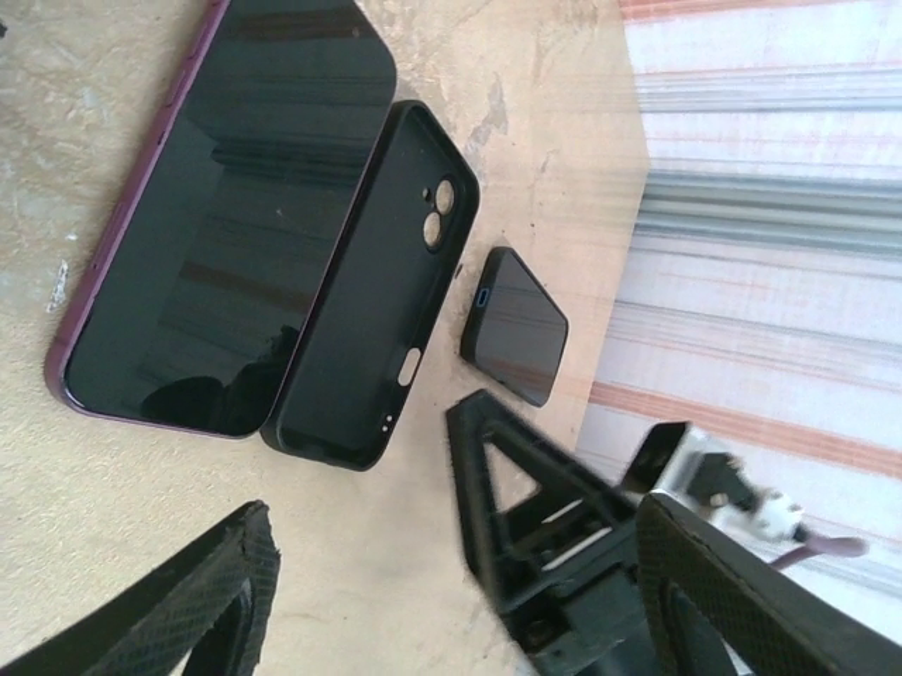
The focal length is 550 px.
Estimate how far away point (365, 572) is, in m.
0.274
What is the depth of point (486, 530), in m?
0.192
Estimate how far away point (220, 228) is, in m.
0.159
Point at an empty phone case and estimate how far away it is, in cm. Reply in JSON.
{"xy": [374, 282], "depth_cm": 22.9}
